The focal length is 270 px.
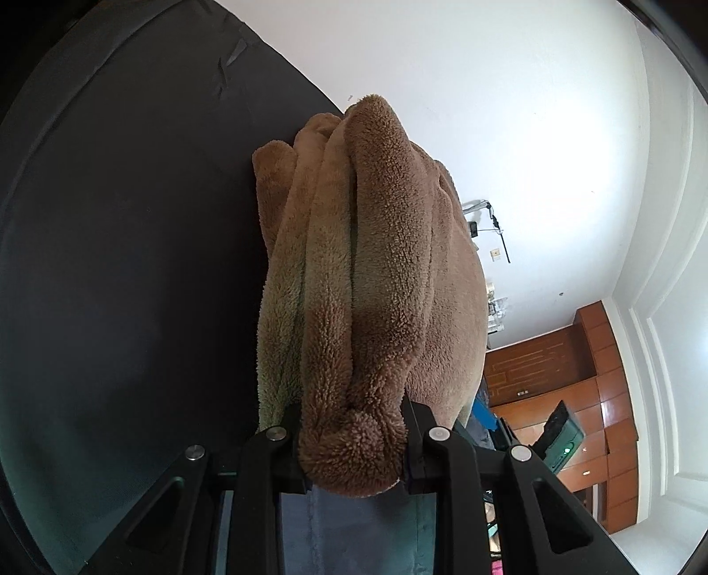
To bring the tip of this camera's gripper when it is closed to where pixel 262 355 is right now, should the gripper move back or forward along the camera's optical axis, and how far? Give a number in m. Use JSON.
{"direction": "back", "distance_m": 0.027}

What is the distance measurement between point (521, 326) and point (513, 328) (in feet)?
0.44

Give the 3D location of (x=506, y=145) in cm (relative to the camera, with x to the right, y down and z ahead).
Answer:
(98.2, -106.5, 133.3)

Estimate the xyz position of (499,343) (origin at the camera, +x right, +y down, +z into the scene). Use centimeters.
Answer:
(225.2, 51.7, 383.6)

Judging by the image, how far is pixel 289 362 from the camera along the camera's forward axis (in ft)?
0.33

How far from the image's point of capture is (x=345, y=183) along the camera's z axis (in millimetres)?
102

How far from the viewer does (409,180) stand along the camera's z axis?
95 millimetres

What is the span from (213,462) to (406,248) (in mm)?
96

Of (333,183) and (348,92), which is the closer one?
(333,183)

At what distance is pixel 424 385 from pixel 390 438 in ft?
0.11

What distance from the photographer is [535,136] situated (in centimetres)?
122.7

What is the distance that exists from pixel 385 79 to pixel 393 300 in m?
1.57

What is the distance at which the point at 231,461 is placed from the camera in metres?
0.07

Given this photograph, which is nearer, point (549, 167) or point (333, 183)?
point (333, 183)

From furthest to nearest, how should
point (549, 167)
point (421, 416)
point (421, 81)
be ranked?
point (549, 167) → point (421, 81) → point (421, 416)

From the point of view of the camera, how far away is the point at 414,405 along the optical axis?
3.83 inches

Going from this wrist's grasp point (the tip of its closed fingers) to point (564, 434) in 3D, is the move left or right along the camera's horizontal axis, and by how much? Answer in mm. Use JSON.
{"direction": "right", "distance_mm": 188}

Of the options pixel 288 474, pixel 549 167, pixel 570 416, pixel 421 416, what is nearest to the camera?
pixel 288 474

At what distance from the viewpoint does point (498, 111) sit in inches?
44.82

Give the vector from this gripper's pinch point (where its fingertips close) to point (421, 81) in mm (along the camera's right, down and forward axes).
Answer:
(358, -1269, 925)

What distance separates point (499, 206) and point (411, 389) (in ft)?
7.05

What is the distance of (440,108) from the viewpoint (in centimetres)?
119.1

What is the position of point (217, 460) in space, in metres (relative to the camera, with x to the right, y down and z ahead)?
(-0.043, 0.048, 0.070)

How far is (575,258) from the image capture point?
7.204 feet

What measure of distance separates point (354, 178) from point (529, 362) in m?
4.51

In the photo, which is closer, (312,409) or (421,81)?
(312,409)

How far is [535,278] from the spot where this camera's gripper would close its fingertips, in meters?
3.08
